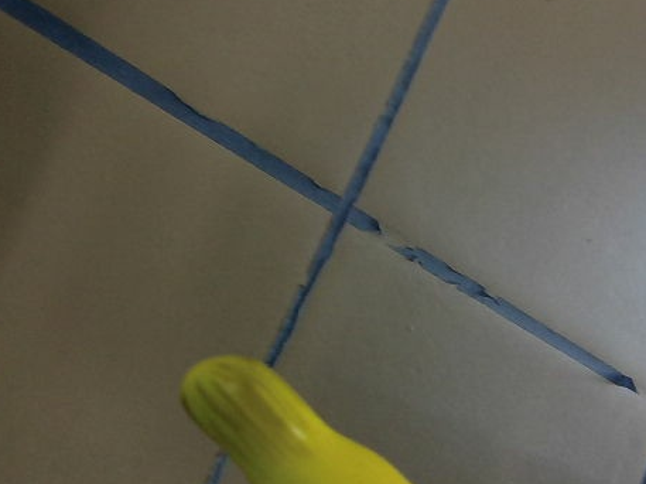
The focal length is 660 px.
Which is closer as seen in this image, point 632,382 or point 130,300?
point 130,300

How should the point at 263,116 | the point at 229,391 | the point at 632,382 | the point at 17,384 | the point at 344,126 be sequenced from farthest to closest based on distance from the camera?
the point at 632,382, the point at 344,126, the point at 263,116, the point at 17,384, the point at 229,391

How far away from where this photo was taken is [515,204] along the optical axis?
1.421 feet

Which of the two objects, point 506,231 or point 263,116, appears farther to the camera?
point 506,231

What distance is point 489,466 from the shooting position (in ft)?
1.522

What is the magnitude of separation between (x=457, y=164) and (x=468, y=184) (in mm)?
16

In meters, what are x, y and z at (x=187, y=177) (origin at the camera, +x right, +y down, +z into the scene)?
(-0.065, -0.031, 0.316)

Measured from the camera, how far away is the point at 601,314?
1.642 ft

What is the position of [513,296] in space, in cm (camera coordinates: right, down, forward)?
(12.9, 3.7, 44.7)

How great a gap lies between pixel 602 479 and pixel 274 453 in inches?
19.37

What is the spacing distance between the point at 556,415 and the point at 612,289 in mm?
104

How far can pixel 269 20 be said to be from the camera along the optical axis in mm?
322

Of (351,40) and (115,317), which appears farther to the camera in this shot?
(351,40)

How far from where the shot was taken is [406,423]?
0.417 m

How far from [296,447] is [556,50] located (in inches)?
14.76

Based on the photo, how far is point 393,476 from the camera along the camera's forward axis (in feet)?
0.426

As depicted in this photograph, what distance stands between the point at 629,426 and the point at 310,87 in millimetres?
403

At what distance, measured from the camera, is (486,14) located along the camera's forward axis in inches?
15.45

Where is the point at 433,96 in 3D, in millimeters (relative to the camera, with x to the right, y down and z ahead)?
(65, -85, 383)

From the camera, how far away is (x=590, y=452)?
20.55 inches

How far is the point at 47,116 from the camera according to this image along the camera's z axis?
27.9cm

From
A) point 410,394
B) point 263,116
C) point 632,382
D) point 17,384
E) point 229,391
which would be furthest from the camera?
point 632,382

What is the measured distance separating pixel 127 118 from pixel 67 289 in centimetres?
8.2
